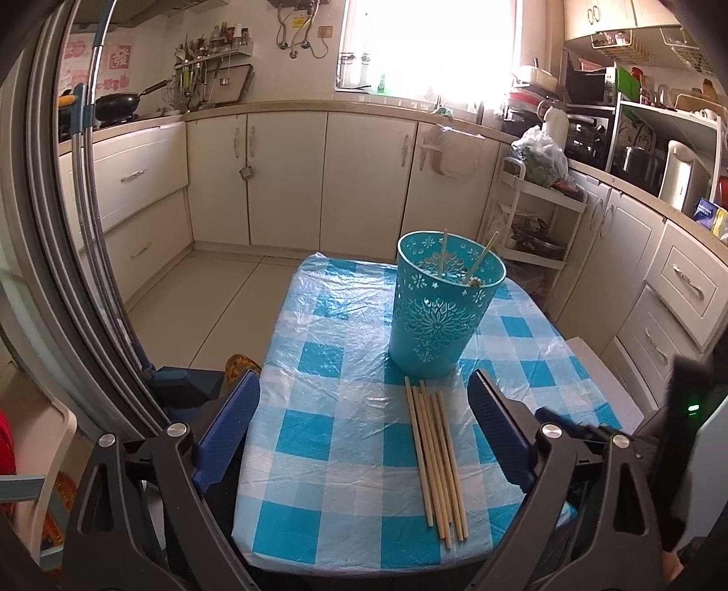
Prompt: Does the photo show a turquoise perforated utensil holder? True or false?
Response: True

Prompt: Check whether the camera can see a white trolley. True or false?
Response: True

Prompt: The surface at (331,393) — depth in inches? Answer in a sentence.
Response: Measured from the camera, the surface at (331,393) is 12.6 inches away.

